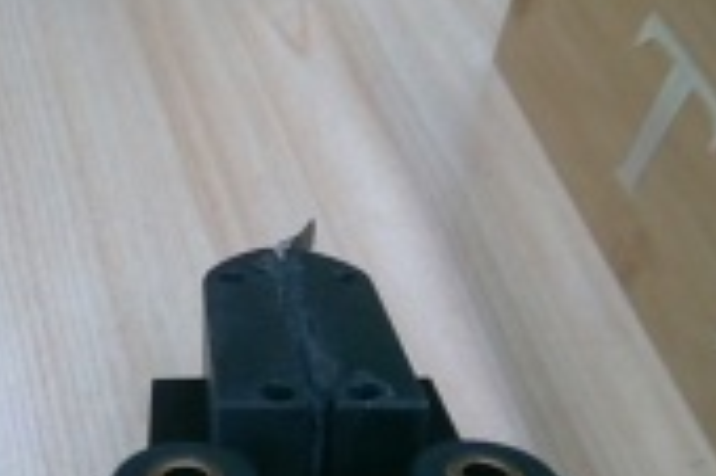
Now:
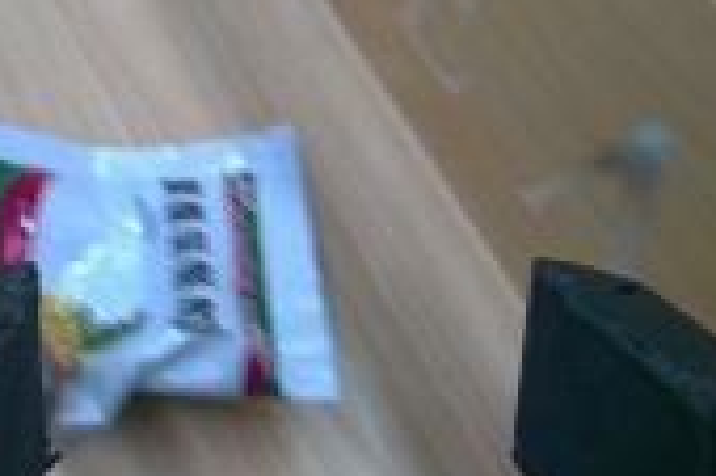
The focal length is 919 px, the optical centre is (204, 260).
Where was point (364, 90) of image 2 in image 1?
[659, 394]
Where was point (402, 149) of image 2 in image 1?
[702, 472]
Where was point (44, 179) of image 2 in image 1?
hidden
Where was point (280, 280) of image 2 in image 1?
out of view
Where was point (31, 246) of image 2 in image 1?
out of view
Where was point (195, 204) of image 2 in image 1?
out of view
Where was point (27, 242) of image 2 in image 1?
out of view
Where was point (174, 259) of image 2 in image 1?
out of view
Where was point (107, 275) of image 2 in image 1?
out of view
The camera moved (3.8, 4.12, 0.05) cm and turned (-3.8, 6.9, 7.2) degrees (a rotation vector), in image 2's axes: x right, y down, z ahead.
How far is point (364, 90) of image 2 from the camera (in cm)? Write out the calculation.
Same point in image 1: (659, 394)
Lens distortion: small
Without the rotation = (659, 394) rotated by (3.8, -6.9, -7.2) degrees = (535, 279)
Shift in y = 279 - 90 = 189 px
Pixels from centre = 279 - 260 = 19 px
Depth = (focal length × move down - pixels from centre × move ahead) / shift = (919 × 4.12 - 19 × 0.05) / 189 = (3786.28 - 0.95) / 189 = 3785.33 / 189 = 20.0 cm
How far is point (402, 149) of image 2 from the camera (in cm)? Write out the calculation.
Same point in image 1: (702, 472)
Lens distortion: small
Without the rotation = (702, 472) rotated by (3.8, -6.9, -7.2) degrees = (580, 346)
Shift in y = 346 - 149 = 197 px
Pixels from centre = 346 - 260 = 86 px
Depth = (focal length × move down - pixels from centre × move ahead) / shift = (919 × 4.12 - 86 × 0.05) / 197 = (3786.28 - 4.3) / 197 = 3781.98 / 197 = 19.2 cm
